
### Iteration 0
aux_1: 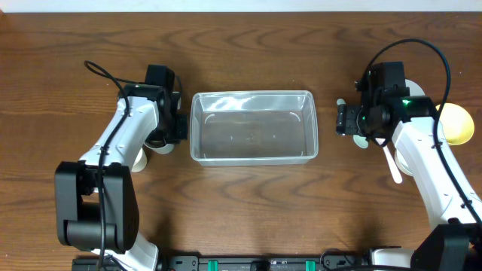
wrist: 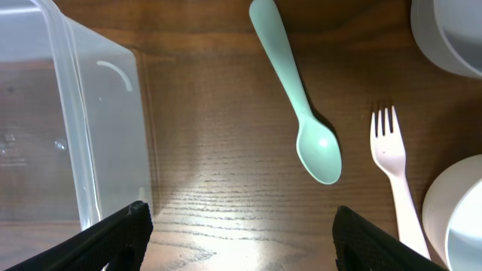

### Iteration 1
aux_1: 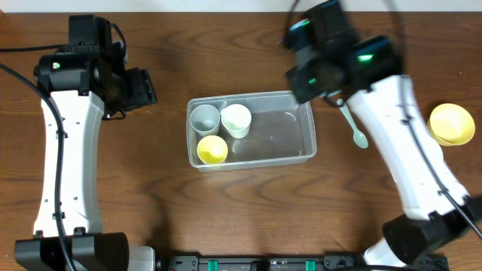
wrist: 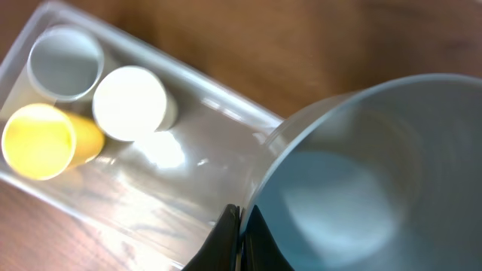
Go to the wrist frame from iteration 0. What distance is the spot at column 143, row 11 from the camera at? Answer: 20.7 centimetres
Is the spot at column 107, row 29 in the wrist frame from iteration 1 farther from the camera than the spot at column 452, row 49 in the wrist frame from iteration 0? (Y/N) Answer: Y
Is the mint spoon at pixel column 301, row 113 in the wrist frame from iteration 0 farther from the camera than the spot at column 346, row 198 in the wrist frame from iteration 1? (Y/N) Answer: Y
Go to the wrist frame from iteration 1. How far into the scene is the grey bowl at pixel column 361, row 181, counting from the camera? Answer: 13.2 centimetres
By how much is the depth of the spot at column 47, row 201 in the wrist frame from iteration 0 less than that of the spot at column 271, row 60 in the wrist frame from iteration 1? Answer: 10.8 centimetres
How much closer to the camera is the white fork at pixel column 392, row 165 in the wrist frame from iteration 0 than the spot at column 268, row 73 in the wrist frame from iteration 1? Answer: 15.0 centimetres
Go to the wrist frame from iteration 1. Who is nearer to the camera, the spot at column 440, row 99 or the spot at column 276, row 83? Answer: the spot at column 440, row 99
